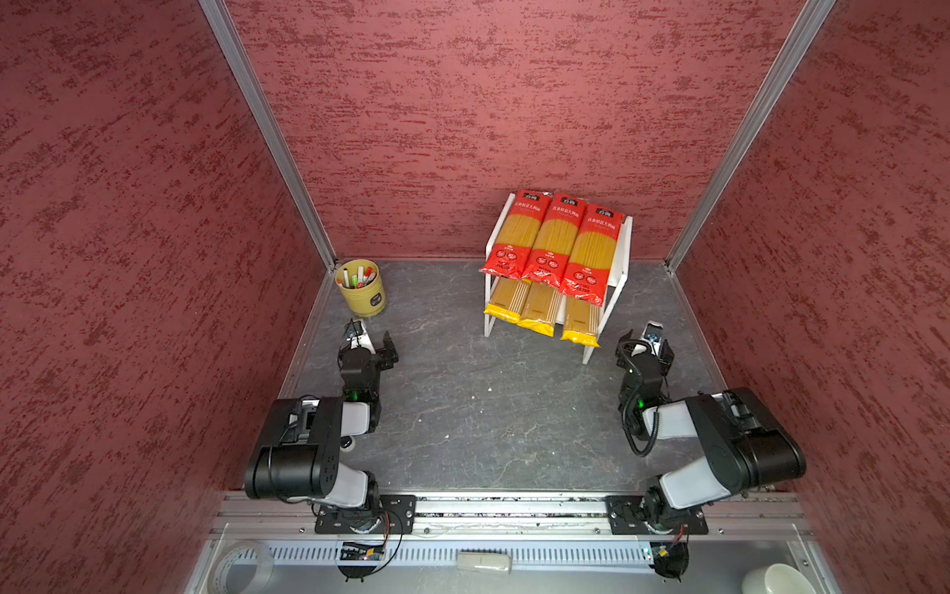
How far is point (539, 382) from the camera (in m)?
0.95
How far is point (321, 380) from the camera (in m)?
0.95
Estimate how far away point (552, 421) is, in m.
0.89
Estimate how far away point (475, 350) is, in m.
1.02
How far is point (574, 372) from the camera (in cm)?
97.0
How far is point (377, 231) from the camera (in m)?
1.18
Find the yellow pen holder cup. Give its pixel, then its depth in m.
(361, 286), 0.953 m
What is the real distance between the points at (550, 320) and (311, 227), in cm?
80.1
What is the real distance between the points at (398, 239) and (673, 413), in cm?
93.8
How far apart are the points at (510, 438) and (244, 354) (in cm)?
65.5
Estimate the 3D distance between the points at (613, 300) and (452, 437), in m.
0.49
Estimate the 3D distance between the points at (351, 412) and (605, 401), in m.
0.62
